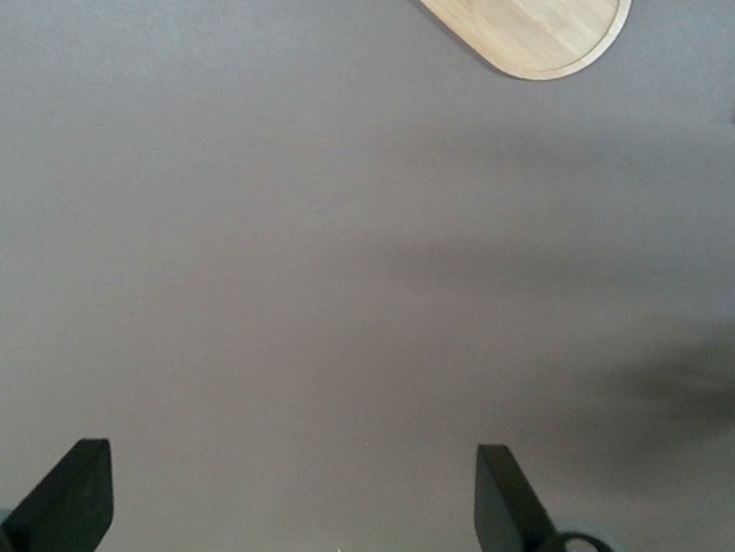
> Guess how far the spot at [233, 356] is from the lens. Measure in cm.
The distance between the lens and the spot at [233, 356] is 60.7 centimeters.
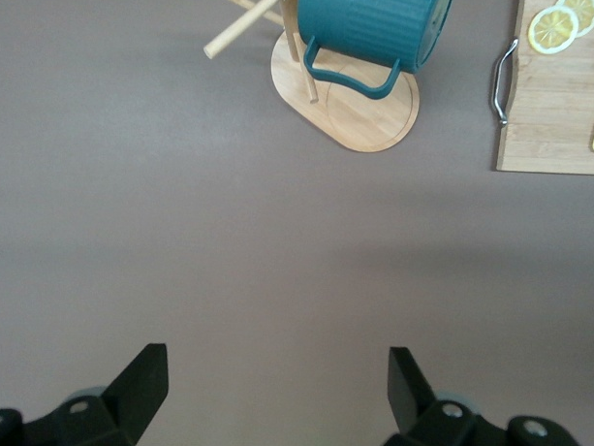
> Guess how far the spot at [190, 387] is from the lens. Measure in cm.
The distance between the lens and the spot at [190, 387] is 62.2 centimeters.
